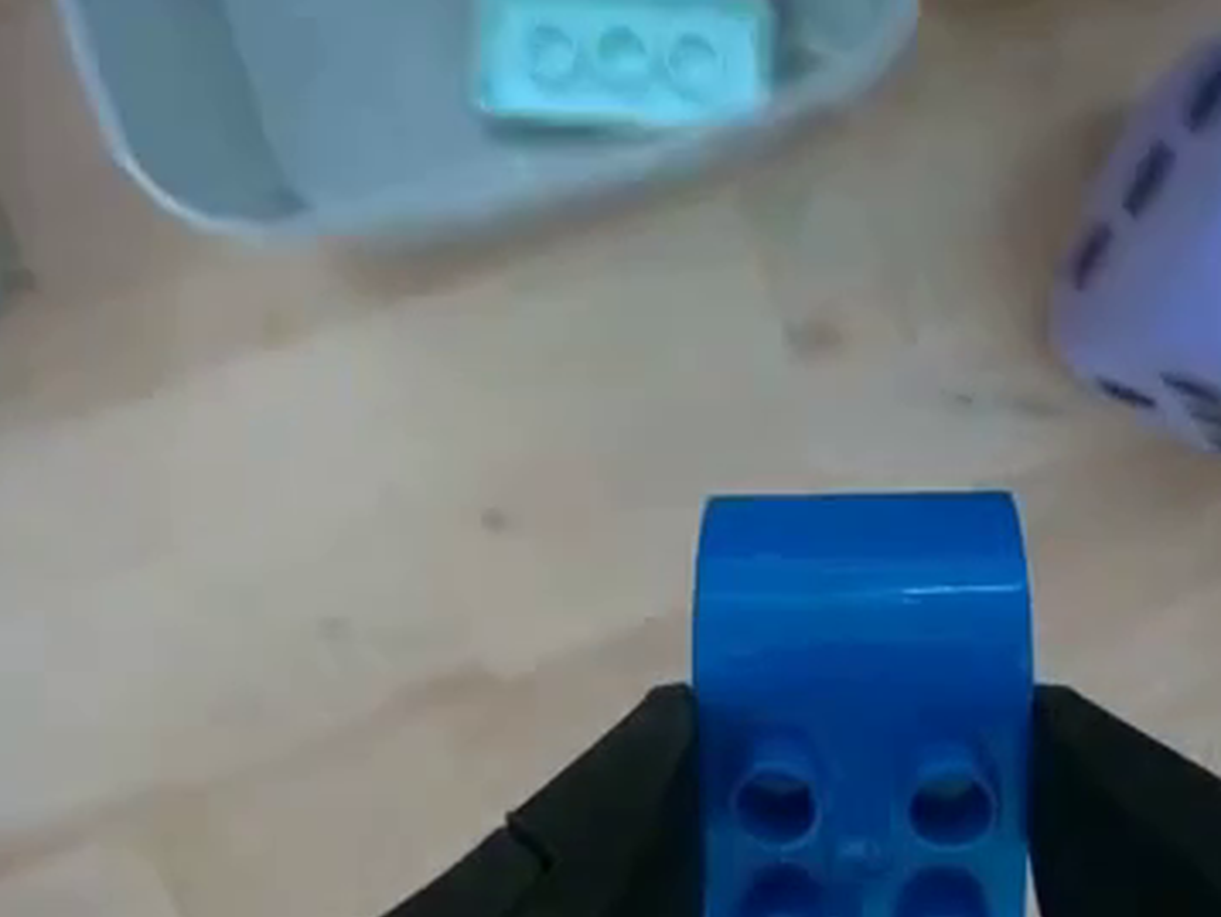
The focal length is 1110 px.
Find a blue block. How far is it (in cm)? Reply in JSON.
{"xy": [864, 608], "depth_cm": 9.8}
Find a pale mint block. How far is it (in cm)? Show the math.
Location: (629, 49)
Endpoints: (477, 40), (773, 62)
Apparent size = √((773 − 477)² + (62 − 40)²) = 297 px
True size ≈ 6.5 cm
Depth = focal length × true size / apparent size = 1110 × 6.5 / 297 = 24.3 cm
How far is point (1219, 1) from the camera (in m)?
0.28
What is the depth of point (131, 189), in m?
0.26
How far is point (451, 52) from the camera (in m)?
0.26
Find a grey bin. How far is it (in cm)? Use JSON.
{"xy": [264, 22], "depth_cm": 25.4}
